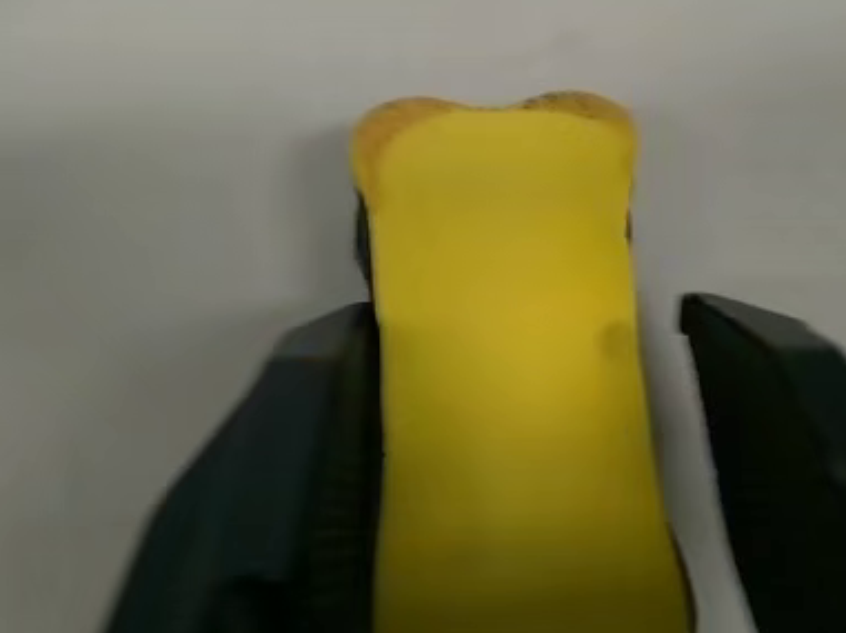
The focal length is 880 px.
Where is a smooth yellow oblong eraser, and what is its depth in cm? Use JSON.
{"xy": [527, 554], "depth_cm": 8.8}
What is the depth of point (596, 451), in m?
0.093
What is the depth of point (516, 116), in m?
0.109
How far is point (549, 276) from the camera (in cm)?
9.9
